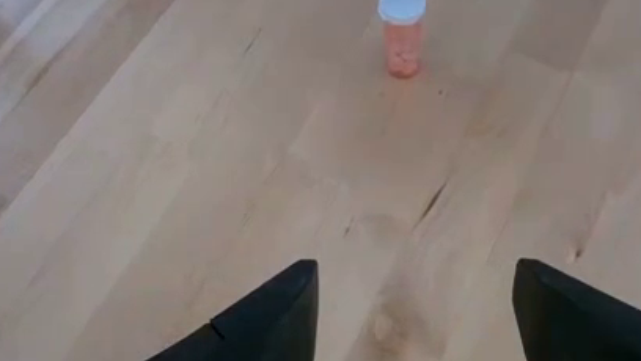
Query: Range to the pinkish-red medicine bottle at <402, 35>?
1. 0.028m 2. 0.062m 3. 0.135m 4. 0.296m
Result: 4.
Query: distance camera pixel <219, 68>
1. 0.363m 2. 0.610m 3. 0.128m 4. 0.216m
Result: 1.
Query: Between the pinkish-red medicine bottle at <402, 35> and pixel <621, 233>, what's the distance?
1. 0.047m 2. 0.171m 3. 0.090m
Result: 2.
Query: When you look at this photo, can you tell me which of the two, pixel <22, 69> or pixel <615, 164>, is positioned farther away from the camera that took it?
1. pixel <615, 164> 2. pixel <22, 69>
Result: 2.
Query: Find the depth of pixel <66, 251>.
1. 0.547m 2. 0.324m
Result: 2.
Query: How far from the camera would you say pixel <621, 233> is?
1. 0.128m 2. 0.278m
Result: 2.
